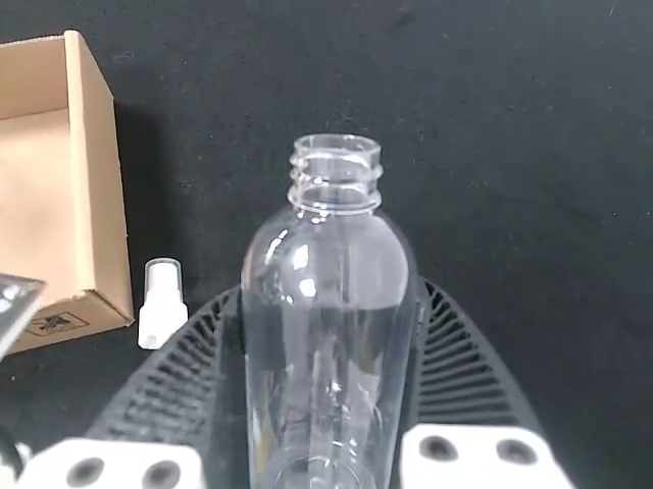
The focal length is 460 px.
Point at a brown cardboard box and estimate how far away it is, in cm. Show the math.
Location: (62, 209)
Opposite edges: (43, 38), (71, 338)
Span in the image = √((71 - 43)² + (338 - 38)²) = 301 px
True span ≈ 15.8 cm
Depth = focal length · true span / span in the image = 460 · 15.8 / 301 = 24.1 cm
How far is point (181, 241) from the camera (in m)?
0.26
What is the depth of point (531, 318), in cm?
23.4
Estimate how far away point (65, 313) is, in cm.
20.0
